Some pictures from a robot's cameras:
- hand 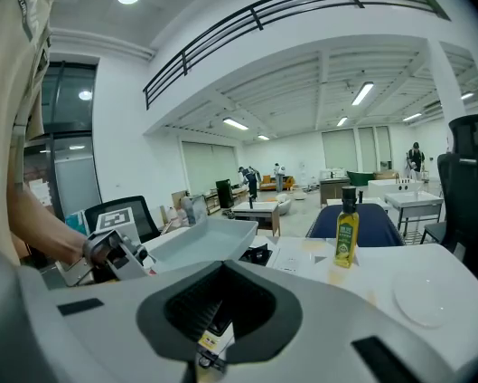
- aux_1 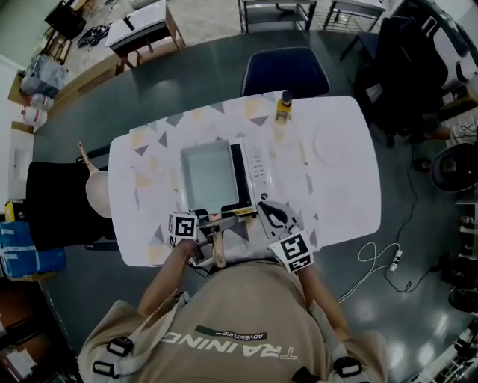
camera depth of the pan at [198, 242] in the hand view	1 ft
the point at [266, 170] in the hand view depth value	18 ft
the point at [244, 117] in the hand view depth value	12 ft
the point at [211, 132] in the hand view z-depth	15 ft
